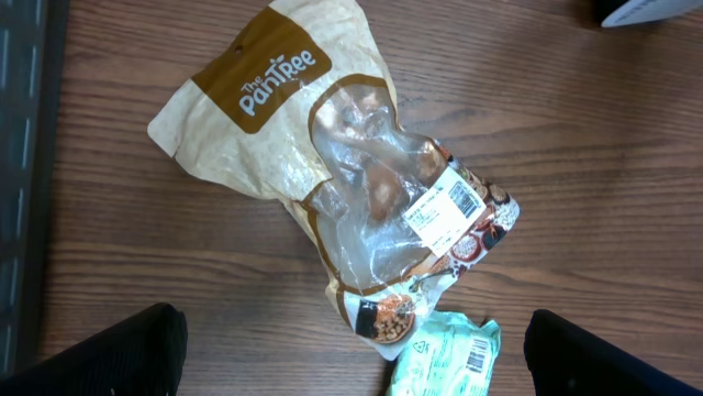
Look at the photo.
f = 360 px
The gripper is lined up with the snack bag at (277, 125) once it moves 4 cm left and 2 cm up.
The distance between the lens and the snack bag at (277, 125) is 20 cm.
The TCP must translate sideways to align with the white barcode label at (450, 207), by 6 cm right.
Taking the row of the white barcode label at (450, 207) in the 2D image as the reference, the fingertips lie below it.
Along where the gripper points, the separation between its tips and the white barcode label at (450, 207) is 14 cm.
